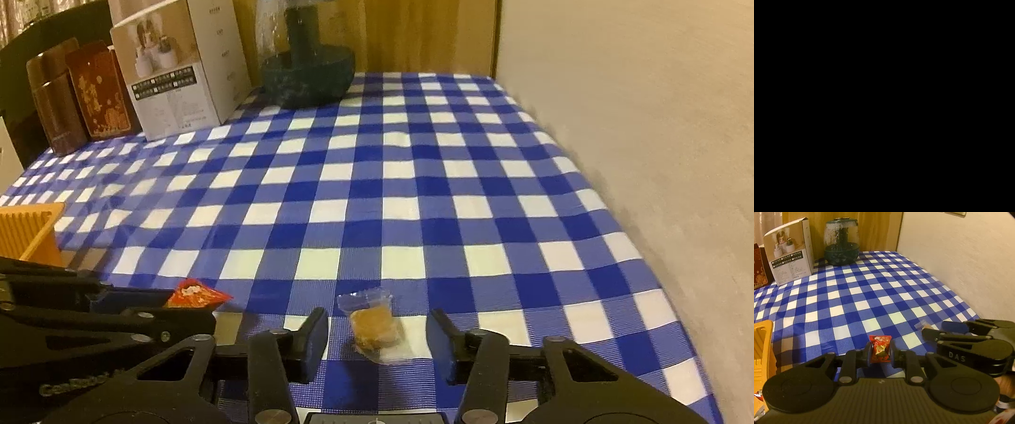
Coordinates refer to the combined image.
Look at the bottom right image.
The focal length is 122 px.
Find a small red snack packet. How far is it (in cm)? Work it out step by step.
Location: (880, 349)
Endpoints: (880, 335), (880, 362)
Apparent size = 362 - 335 = 27 px
Real size ~ 3.5 cm
Distance = focal length * real size / apparent size = 122 * 3.5 / 27 = 15.8 cm
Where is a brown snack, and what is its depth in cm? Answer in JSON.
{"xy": [923, 324], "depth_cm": 21.9}
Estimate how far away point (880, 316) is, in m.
0.23
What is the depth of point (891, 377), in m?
0.16
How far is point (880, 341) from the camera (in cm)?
15.2
